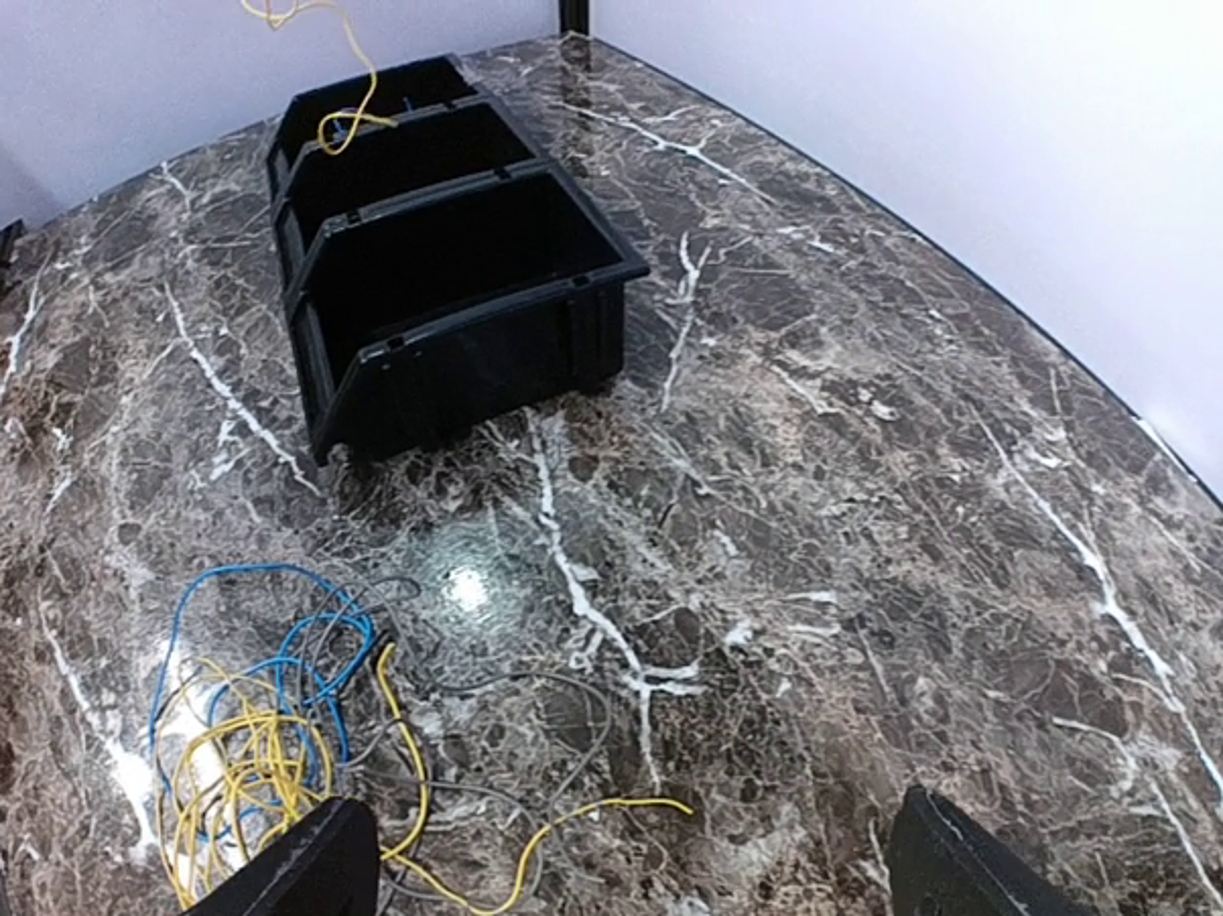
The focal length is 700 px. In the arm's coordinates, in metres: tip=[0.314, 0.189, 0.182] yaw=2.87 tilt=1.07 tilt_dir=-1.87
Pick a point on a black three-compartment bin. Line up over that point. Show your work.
Black three-compartment bin: pixel (454, 275)
Where the gripper would land: (610, 892)
Error right in the image ≈ -0.100 m
Error up in the image ≈ 0.322 m
Image right, in the arm's axes = (cos(yaw), sin(yaw)) = (cos(2.87), sin(2.87)) = (-0.963, 0.268)
Image up, in the arm's axes = (-sin(yaw), cos(yaw)) = (-0.268, -0.963)
Move = error right · image right + error up · image up = -0.100 · (-0.963, 0.268) + 0.322 · (-0.268, -0.963) = (0.010, -0.337) m
Target = tip + move = (0.314, 0.189) + (0.010, -0.337) = (0.324, -0.148) m
Length of the move = √(0.010² + (-0.337)²) = 0.337 m
Lined up before moving (within 0.02 m)? 0.337 ≥ 0.02, so no
